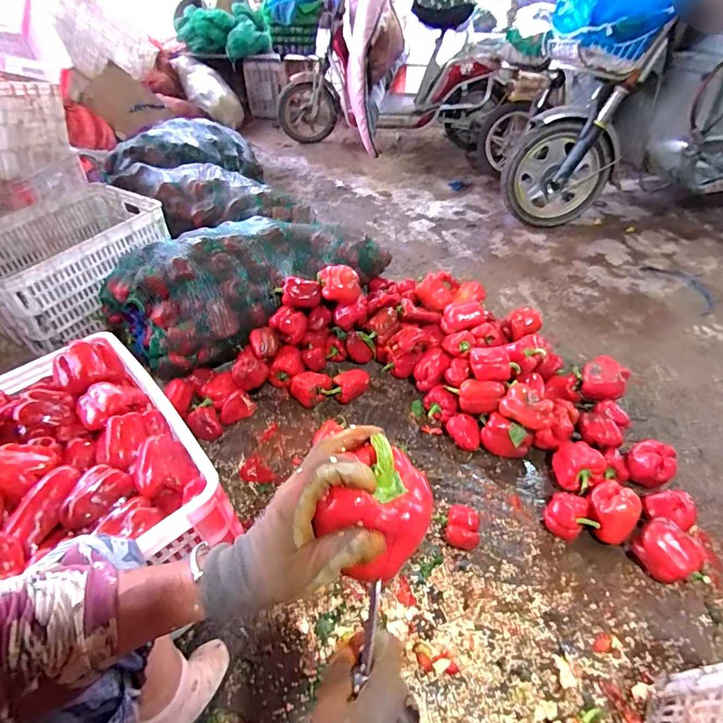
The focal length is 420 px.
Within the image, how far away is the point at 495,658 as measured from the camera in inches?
28.32

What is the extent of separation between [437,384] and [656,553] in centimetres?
54.9

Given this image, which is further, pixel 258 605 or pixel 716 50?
pixel 716 50

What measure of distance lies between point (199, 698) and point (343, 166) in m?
2.137

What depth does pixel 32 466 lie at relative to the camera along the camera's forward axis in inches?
25.90

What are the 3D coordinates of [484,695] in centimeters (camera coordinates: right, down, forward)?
(20.0, 54.4, 68.8)

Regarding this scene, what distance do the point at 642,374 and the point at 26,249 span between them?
1920 mm

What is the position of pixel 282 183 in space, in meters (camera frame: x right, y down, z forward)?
(-0.395, -0.893, 2.118)

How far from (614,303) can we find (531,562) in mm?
982

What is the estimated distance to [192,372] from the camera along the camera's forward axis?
109.0 centimetres

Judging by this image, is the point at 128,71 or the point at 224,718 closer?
the point at 224,718

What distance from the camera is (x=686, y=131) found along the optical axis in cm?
146.8

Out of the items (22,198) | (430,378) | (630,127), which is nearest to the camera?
(430,378)

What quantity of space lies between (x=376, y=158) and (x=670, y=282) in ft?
4.613

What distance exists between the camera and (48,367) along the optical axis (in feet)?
2.670

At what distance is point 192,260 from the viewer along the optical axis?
1.081 metres

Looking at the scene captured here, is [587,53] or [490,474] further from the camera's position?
[587,53]

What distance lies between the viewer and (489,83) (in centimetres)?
206.0

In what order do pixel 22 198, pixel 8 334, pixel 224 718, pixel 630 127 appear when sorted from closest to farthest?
1. pixel 224 718
2. pixel 8 334
3. pixel 22 198
4. pixel 630 127

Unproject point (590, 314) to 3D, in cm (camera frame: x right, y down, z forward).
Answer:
(74.5, -15.4, 137.5)

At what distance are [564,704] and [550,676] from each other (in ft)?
0.127

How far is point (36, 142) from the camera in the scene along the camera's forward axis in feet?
4.888

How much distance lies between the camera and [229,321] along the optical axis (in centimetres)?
110.3
